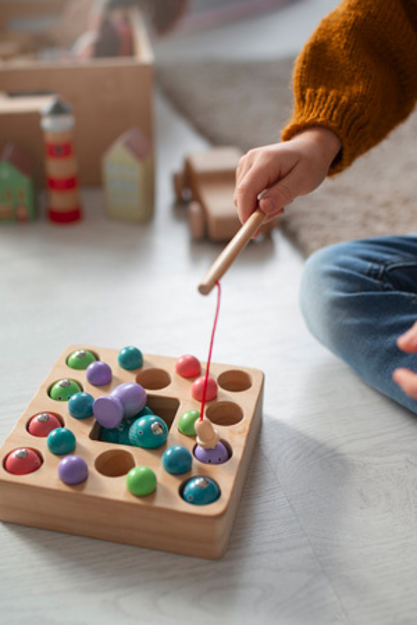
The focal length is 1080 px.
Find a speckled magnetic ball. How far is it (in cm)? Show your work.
Location: (200, 490)
Edge pixels: (182, 492), (218, 489)
Span in the image = √((218 - 182)² + (492 - 489)²) = 36 px
Real span ≈ 2.4 cm
Distance = focal length · real span / span in the image = 1080 · 2.4 / 36 = 72.0 cm
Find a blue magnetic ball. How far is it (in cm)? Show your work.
Location: (149, 432)
Edge pixels: (129, 438), (167, 428)
Span in the image = √((167 - 129)² + (438 - 428)²) = 39 px
Real span ≈ 2.7 cm
Distance = focal length · real span / span in the image = 1080 · 2.7 / 39 = 74.8 cm
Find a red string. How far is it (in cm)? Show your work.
Location: (210, 350)
Edge pixels: (200, 420), (218, 282)
Span in the image = √((218 - 200)² + (420 - 282)²) = 139 px
Real span ≈ 9.9 cm
Distance = focal length · real span / span in the image = 1080 · 9.9 / 139 = 76.9 cm
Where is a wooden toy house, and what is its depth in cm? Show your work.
Location: (129, 177)
Edge pixels: (128, 220), (132, 128)
Span in the image = √((132 - 128)² + (220 - 128)²) = 92 px
Real span ≈ 10.2 cm
Distance = focal length · real span / span in the image = 1080 · 10.2 / 92 = 119.7 cm
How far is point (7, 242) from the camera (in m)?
1.16
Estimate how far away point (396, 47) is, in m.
0.88
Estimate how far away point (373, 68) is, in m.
0.87
